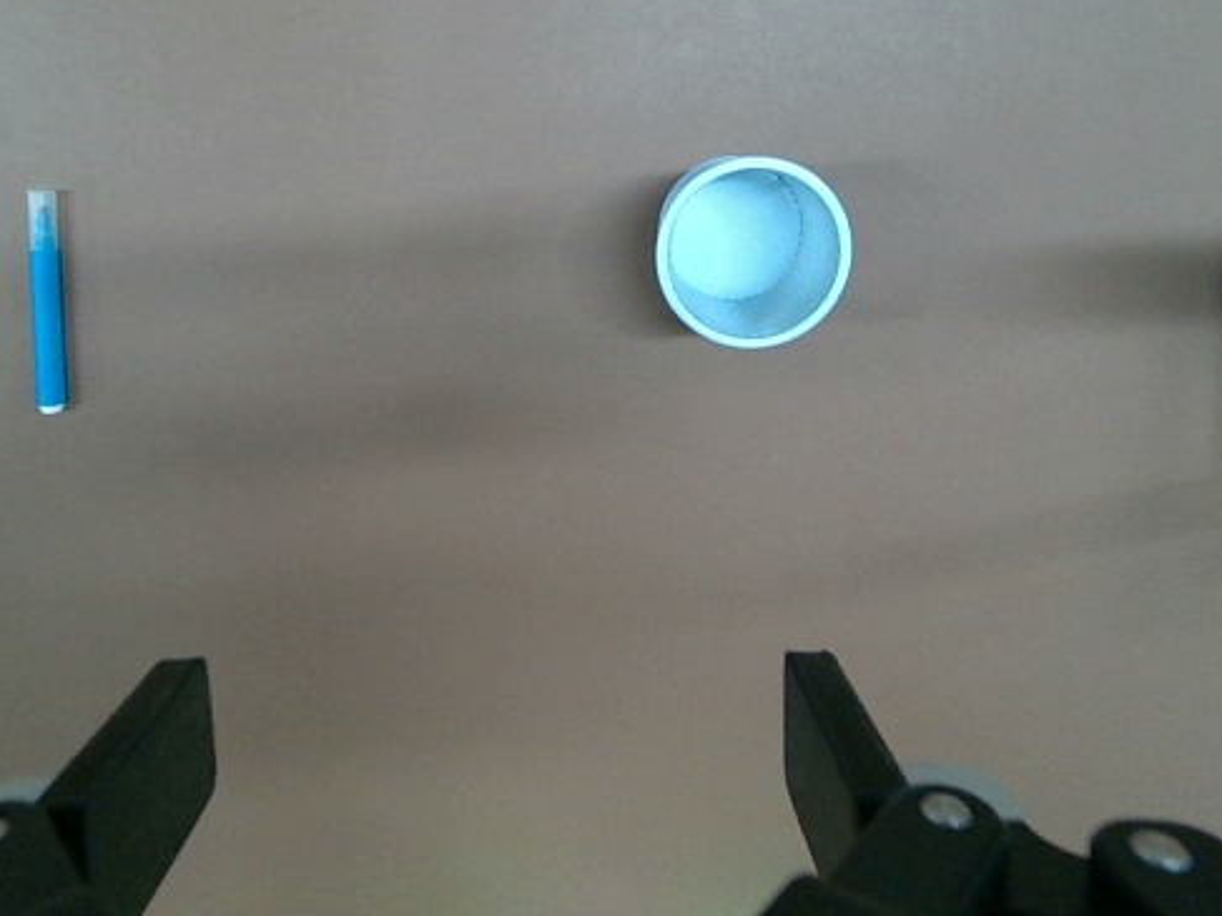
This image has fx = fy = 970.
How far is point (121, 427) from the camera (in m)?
0.584
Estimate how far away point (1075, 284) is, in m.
0.542
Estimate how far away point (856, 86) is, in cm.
52.4
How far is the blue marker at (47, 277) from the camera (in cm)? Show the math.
True size ≈ 12.9 cm
Opposite edges: (44, 191), (53, 411)
Size in the image = √((53 − 44)² + (411 − 191)²) = 220 px
Distance = focal length × true size ÷ size in the image = 970 × 12.9 ÷ 220 = 56.9 cm
